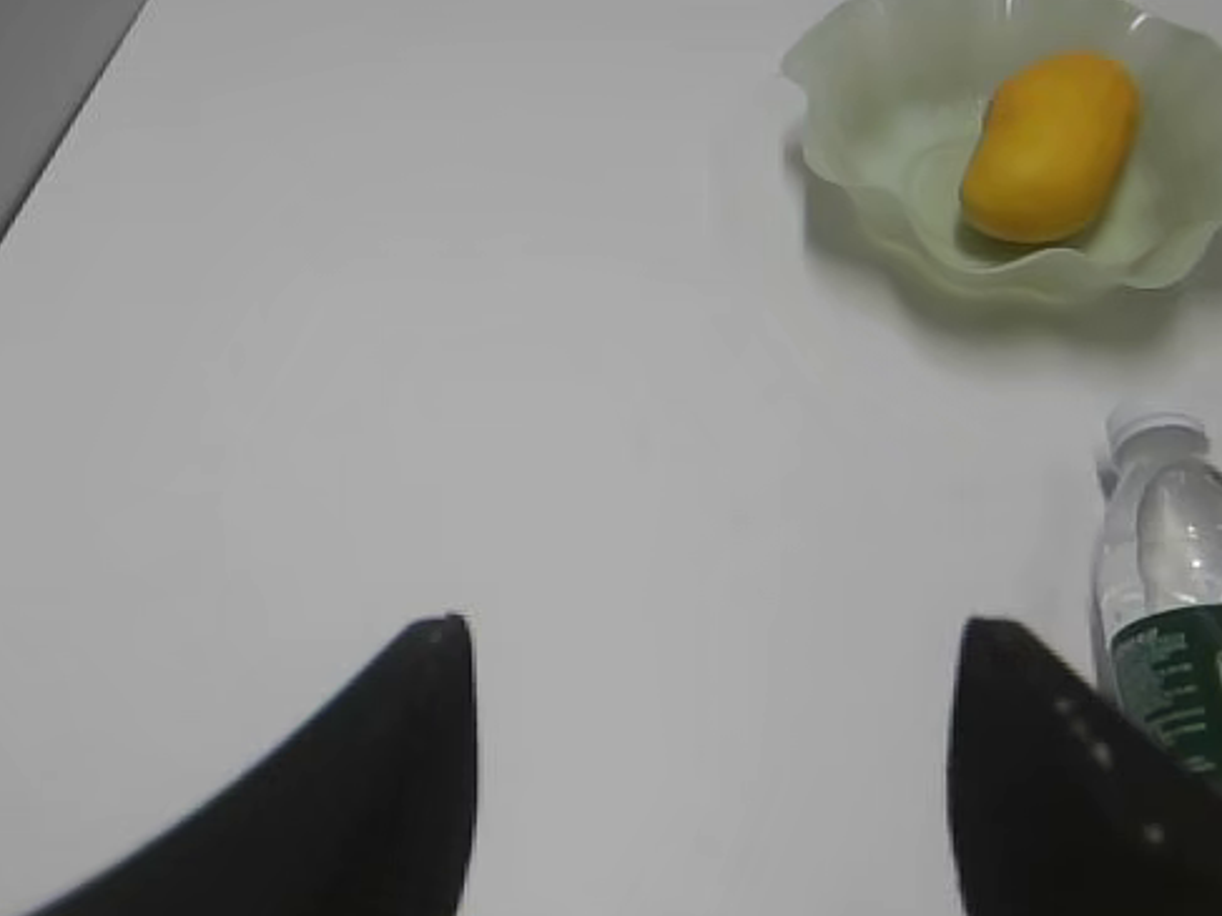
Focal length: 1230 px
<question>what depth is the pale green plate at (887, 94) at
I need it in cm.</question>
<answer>59.0</answer>
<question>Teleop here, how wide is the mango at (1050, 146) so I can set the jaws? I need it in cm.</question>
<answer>6.1</answer>
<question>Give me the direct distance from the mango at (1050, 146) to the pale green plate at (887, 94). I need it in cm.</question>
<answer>10.2</answer>
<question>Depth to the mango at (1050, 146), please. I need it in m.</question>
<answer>0.514</answer>
